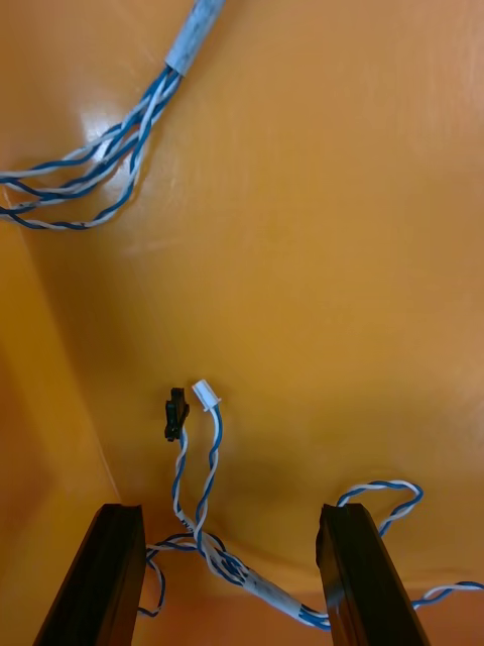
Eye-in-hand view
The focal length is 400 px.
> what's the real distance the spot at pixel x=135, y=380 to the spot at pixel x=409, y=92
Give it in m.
0.103
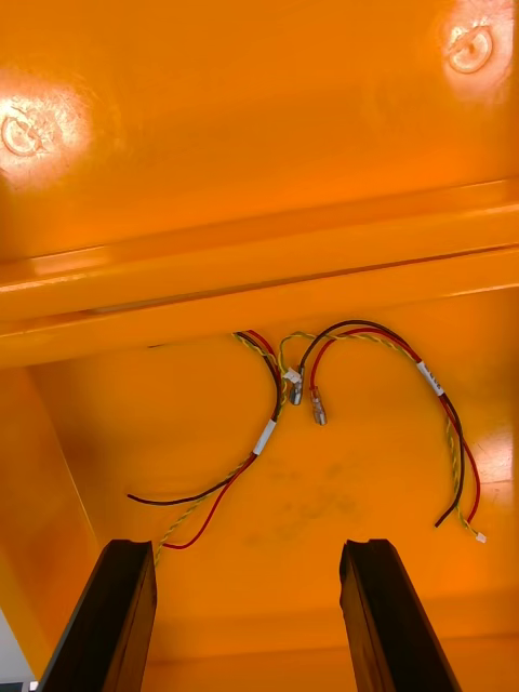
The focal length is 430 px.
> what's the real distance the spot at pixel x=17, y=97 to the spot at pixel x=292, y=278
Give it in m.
0.156
